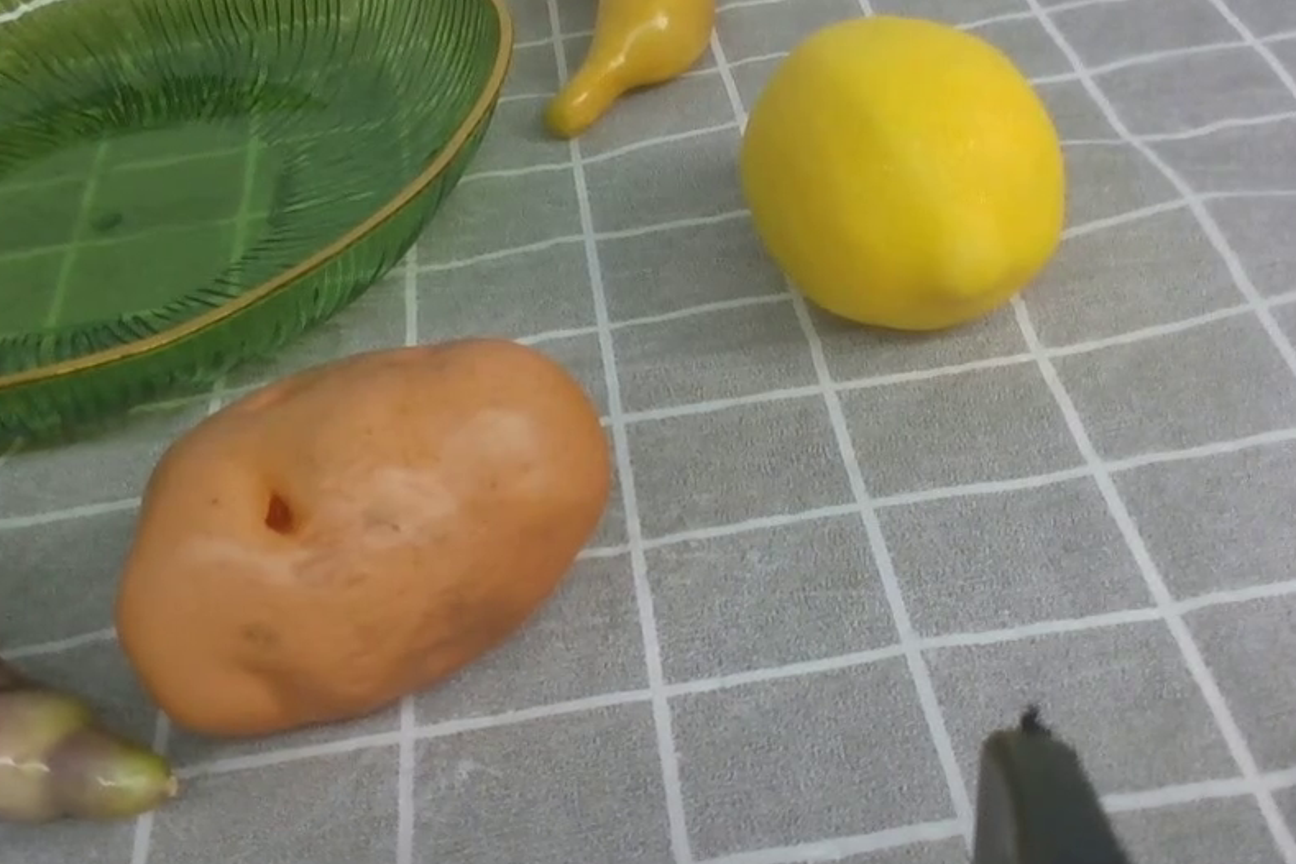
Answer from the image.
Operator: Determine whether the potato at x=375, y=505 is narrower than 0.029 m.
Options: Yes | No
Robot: No
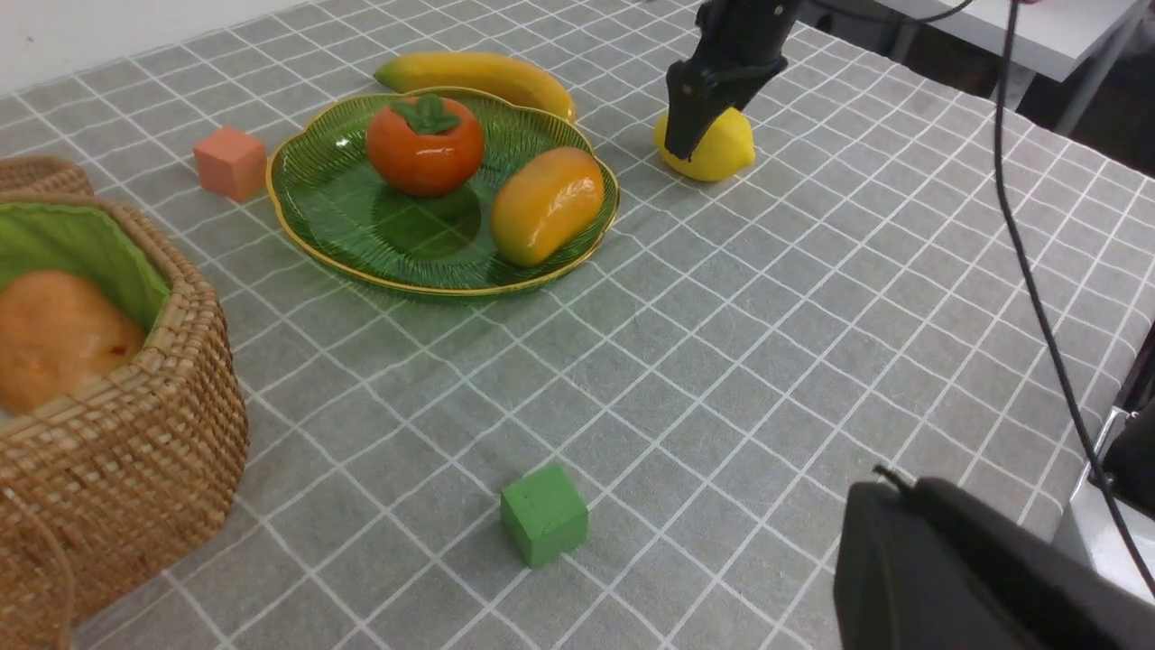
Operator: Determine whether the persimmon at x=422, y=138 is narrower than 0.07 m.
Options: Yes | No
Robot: No
